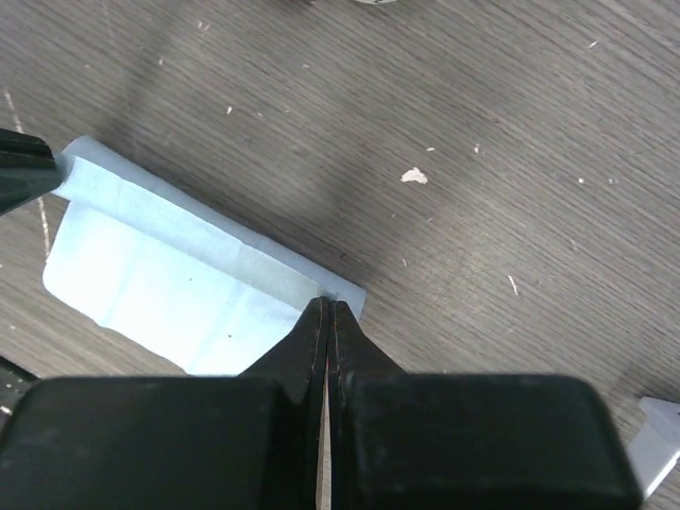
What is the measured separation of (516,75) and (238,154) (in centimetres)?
11.8

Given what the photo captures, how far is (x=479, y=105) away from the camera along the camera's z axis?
0.166 metres

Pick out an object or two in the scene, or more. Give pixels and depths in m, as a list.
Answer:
- cloth (160, 276): 0.195 m

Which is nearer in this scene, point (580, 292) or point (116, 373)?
point (580, 292)

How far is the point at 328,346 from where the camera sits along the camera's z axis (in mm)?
103

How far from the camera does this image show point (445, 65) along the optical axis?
16.4 cm

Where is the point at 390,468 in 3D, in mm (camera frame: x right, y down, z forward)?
(4, 15, 30)

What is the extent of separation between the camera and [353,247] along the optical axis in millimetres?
185

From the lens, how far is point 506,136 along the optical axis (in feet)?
0.553

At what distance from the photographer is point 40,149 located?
0.143 m

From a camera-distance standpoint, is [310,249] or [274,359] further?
[310,249]

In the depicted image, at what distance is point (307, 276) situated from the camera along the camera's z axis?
0.156 m

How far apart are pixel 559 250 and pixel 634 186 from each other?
0.125 feet

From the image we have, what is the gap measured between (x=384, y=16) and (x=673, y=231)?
0.147 m

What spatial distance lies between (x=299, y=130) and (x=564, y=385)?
159 mm

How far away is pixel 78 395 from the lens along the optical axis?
0.033m

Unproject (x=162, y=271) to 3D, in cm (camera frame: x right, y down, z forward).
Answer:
(-8.0, 0.5, 19.4)
